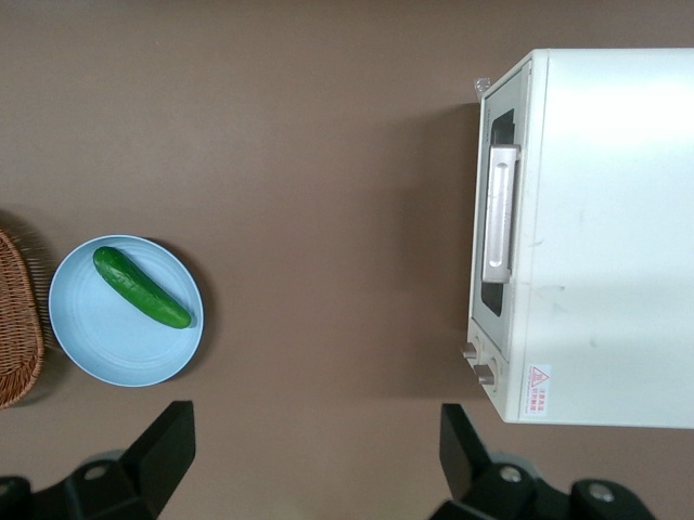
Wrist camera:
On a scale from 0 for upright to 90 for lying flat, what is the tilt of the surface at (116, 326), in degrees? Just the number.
90
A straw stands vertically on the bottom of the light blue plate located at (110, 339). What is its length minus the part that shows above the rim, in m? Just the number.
0.017
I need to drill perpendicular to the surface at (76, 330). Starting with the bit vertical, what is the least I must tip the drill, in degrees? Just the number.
24
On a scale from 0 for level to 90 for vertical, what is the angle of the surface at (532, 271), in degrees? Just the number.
3
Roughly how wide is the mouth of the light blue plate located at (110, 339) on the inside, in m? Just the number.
0.215
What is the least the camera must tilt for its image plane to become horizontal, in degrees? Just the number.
9
